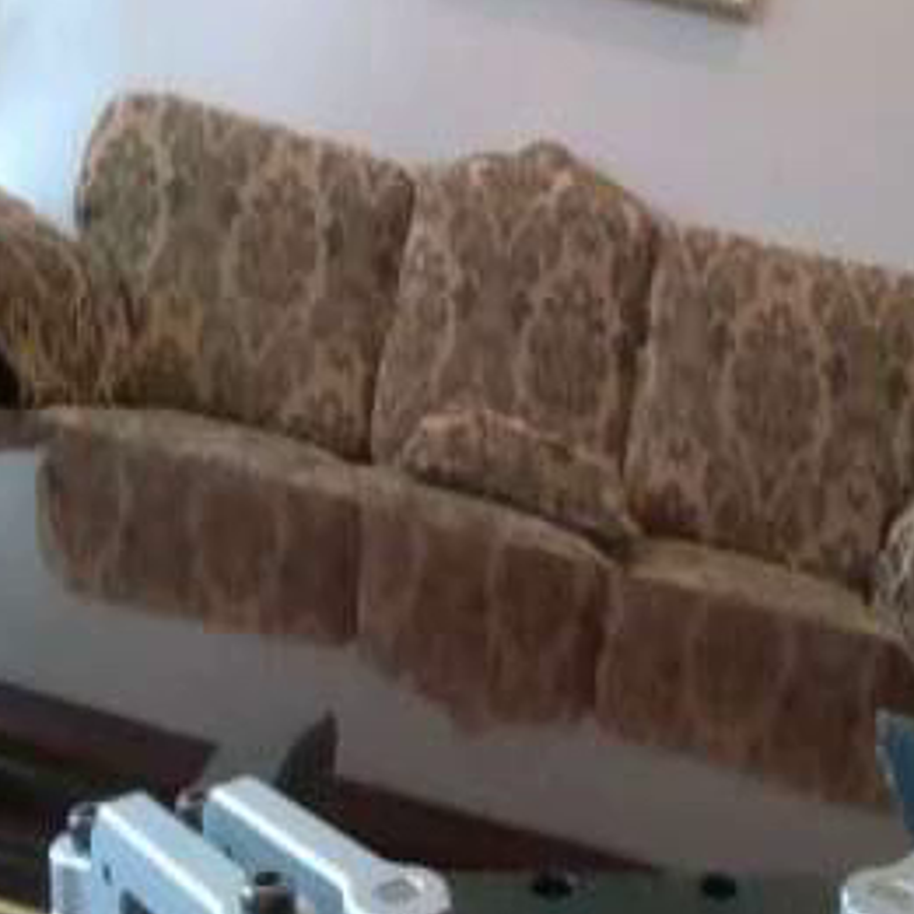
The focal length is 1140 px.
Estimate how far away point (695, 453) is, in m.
2.387
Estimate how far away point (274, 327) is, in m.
2.465
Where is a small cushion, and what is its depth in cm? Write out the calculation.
Location: (474, 449)
Edge pixels: (418, 431), (623, 503)
Size in pixels = sqrt((623 - 418)^2 + (503 - 431)^2) = 217 px
True size ≈ 37.4 cm
Distance from the camera = focal length * true size / size in pixels = 1140 * 37.4 / 217 = 196.5 cm
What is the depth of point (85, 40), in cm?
286.6
